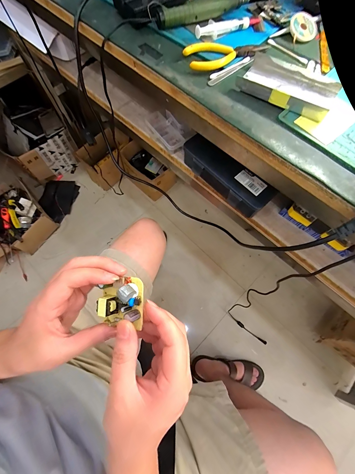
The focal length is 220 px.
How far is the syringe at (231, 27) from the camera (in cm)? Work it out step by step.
Edge pixels: (195, 29), (260, 22)
Real size across the view ≈ 10.3 cm
Size in the image = sqrt((260 - 195)^2 + (29 - 22)^2) = 65 px
Distance = focal length * real size / size in the image = 220 * 10.3 / 65 = 34.9 cm
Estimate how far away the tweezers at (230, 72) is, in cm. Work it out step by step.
Edge pixels: (207, 82), (253, 59)
Real size across the view ≈ 7.4 cm
Size in the image = sqrt((253 - 207)^2 + (82 - 59)^2) = 51 px
Distance = focal length * real size / size in the image = 220 * 7.4 / 51 = 31.9 cm
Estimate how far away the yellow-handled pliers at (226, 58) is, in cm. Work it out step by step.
Edge pixels: (183, 48), (265, 48)
Real size across the view ≈ 12.0 cm
Size in the image = 265 - 183 = 82 px
Distance = focal length * real size / size in the image = 220 * 12.0 / 82 = 32.2 cm
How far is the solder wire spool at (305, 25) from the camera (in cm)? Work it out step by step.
Edge pixels: (303, 11), (303, 42)
Real size across the view ≈ 4.9 cm
Size in the image = 42 - 11 = 31 px
Distance = focal length * real size / size in the image = 220 * 4.9 / 31 = 34.8 cm
